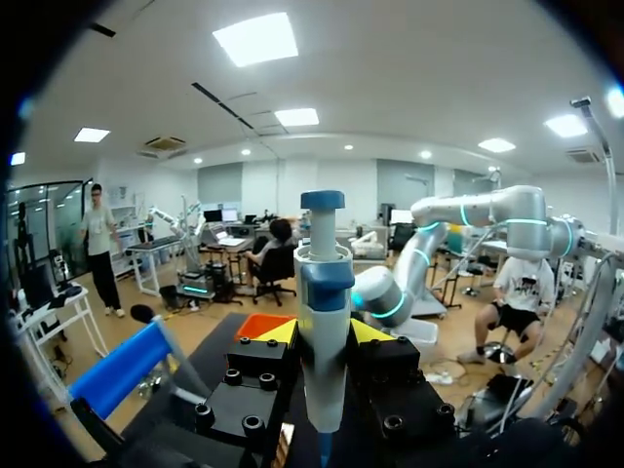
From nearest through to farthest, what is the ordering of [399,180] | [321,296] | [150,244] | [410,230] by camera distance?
[321,296] < [150,244] < [410,230] < [399,180]

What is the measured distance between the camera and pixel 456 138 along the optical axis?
2.944 metres

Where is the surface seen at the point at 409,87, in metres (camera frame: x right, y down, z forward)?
(0.992, -1.780, 1.691)

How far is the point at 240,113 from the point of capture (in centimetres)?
241.9

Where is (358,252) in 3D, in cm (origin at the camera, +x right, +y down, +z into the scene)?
(35.0, 7.8, 200.3)

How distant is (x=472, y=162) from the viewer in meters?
3.933

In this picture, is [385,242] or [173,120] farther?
[385,242]

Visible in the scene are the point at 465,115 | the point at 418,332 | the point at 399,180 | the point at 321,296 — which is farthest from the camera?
the point at 399,180

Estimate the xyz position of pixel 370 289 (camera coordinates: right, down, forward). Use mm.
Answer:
(114, 106, 472)

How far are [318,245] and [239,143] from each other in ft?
14.252

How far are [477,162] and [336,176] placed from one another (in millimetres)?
3761

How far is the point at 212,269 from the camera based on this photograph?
261.4 cm

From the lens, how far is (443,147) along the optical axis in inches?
133.02

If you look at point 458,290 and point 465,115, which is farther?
point 458,290

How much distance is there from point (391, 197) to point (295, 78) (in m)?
4.223

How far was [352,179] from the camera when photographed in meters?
5.231

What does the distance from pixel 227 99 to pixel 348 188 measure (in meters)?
3.850

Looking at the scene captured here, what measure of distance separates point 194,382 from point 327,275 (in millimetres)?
467

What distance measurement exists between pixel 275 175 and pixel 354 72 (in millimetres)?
4091

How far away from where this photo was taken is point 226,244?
7.821 ft

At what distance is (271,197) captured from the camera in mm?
5440

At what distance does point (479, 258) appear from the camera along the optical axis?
2744 mm
